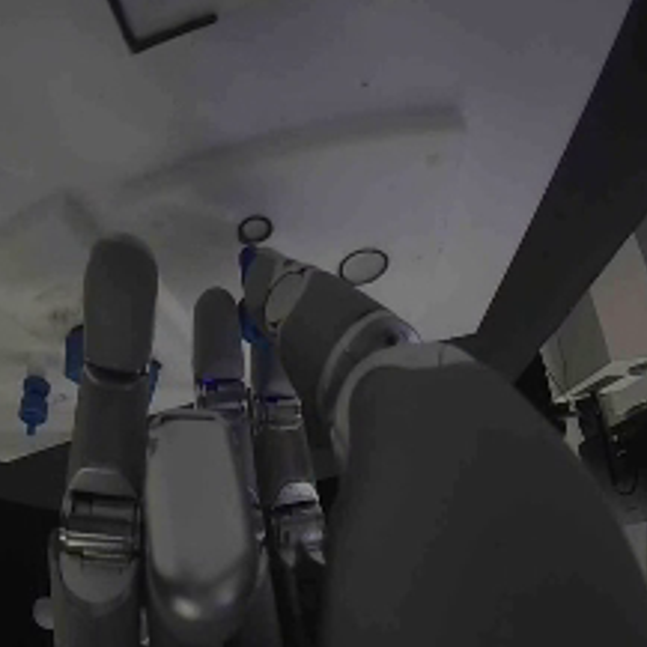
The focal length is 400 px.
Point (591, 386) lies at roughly 136.6 cm from the camera.
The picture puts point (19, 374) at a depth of 17.7 cm.
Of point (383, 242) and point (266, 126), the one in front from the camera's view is point (266, 126).
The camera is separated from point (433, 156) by 13.0 cm.
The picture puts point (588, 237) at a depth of 19.6 cm.
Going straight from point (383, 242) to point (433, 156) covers 4.0 cm.
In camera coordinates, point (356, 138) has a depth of 11.9 cm.
